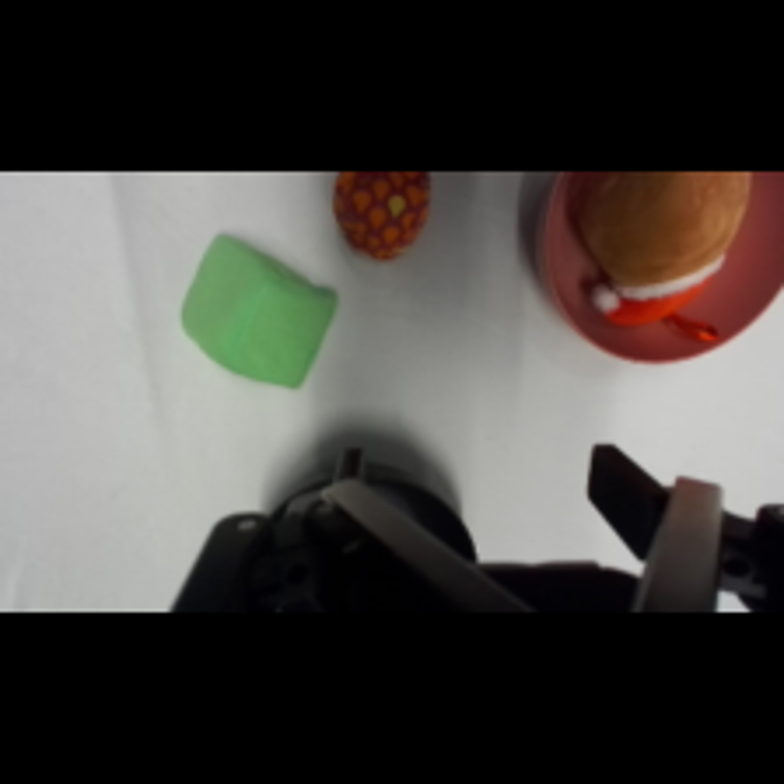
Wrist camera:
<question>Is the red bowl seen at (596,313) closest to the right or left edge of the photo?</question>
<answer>Right</answer>
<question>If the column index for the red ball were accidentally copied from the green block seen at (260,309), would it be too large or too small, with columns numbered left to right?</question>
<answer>Too small</answer>
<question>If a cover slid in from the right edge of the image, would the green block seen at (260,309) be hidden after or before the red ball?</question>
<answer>After</answer>
